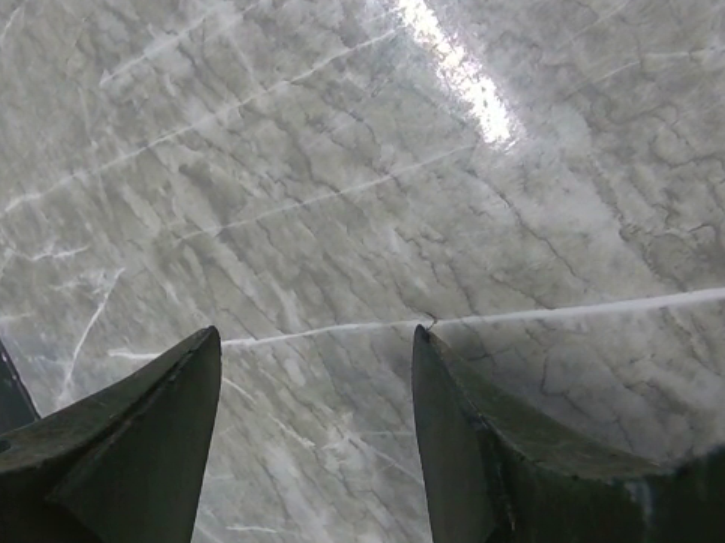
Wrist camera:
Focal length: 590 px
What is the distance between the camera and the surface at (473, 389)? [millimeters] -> 104 mm
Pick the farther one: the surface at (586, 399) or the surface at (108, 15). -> the surface at (108, 15)
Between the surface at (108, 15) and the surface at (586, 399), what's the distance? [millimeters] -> 198 mm
